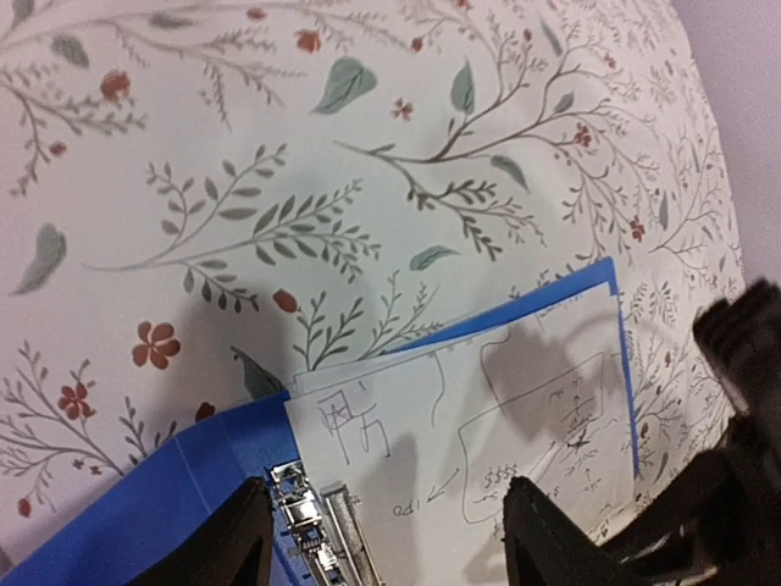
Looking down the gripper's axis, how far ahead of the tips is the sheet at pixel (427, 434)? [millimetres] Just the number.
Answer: 60
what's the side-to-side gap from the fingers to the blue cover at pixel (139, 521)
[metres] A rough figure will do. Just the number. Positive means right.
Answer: -0.08
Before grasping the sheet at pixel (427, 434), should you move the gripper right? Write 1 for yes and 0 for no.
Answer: 1
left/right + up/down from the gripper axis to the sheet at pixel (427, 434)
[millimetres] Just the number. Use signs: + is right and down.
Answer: [16, 36]
